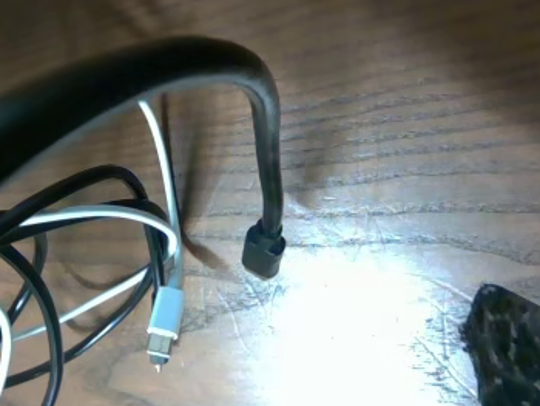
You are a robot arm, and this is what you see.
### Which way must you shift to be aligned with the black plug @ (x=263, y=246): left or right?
Right

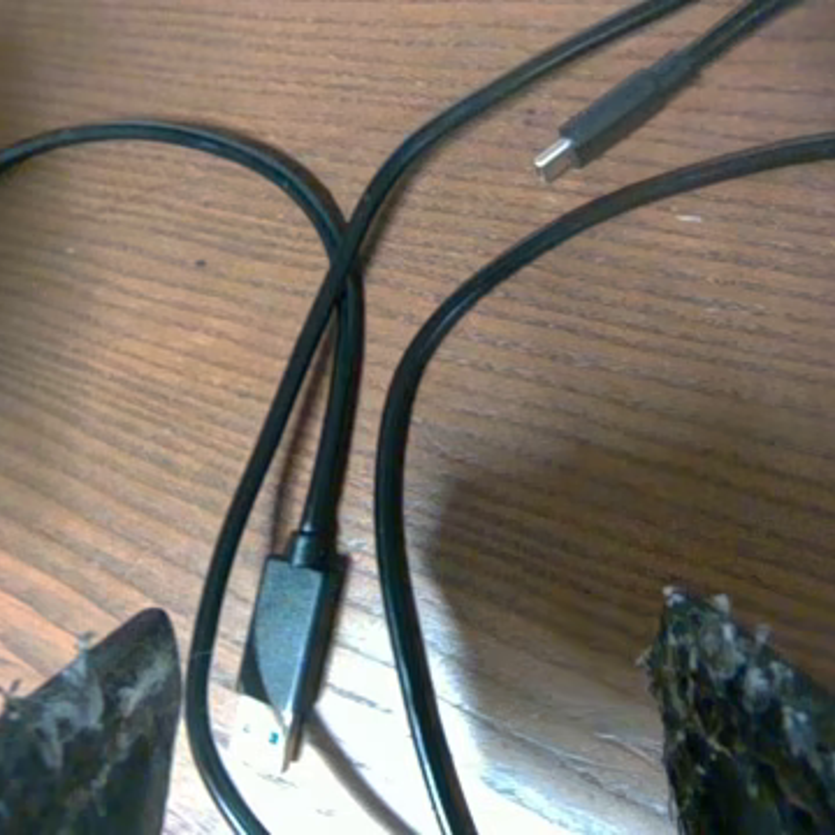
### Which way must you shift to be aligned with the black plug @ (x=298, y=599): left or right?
Left

